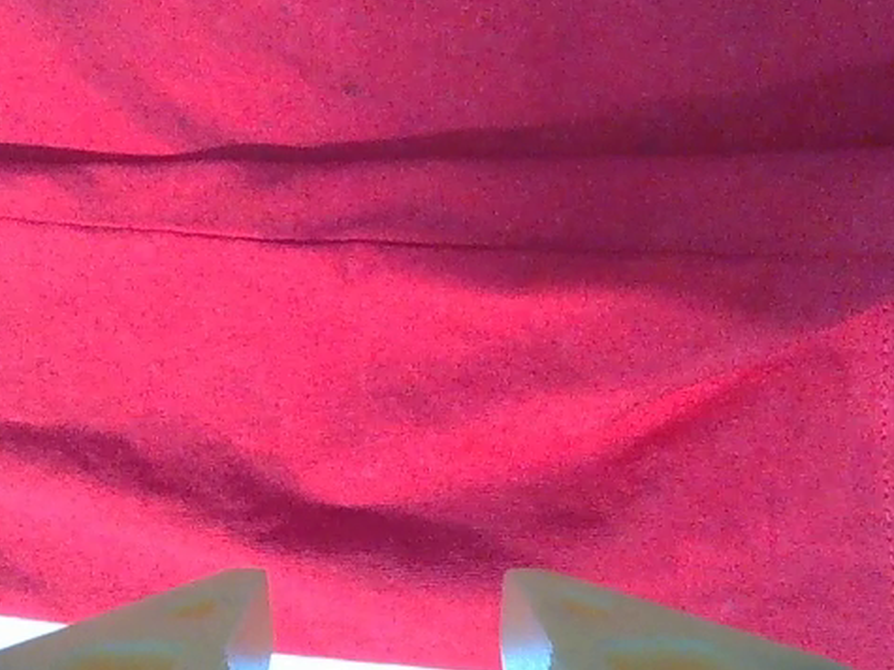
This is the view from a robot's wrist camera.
| offset from gripper axis to the red cloth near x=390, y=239 (centimeters; count left and up as positive) | -0.2, +1.7 |
| the red cloth range from camera (centimeters) | 16.6 |
